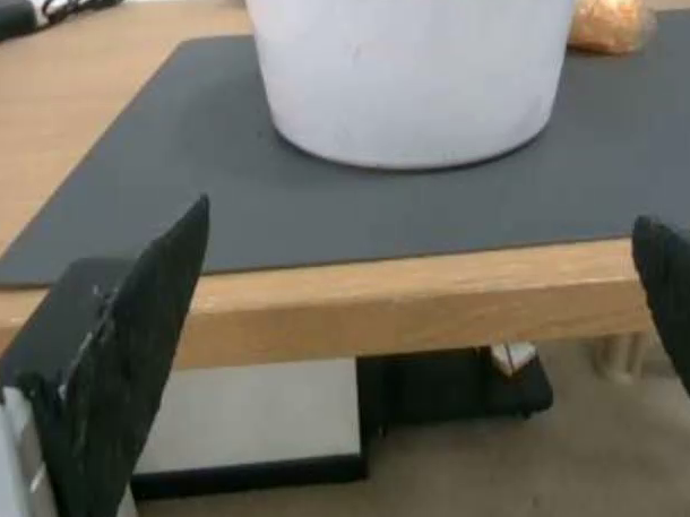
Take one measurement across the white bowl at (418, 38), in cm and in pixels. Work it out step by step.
Real size ≈ 18.7 cm
Opposite edges: (256, 47), (568, 31)
Size in the image = sqrt((568 - 256)^2 + (47 - 31)^2) = 312 px
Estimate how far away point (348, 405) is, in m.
1.119
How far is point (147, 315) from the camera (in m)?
0.101
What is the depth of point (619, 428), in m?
1.264
